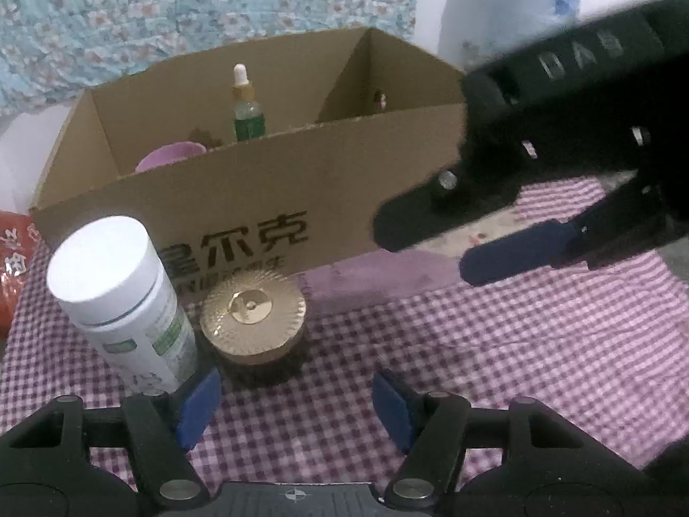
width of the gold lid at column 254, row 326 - 5.7 centimetres.
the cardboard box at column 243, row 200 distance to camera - 22.4 centimetres.
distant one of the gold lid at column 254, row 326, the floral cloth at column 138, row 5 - The floral cloth.
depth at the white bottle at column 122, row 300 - 15.3 centimetres.
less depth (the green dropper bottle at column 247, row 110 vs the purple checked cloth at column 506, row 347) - The purple checked cloth.
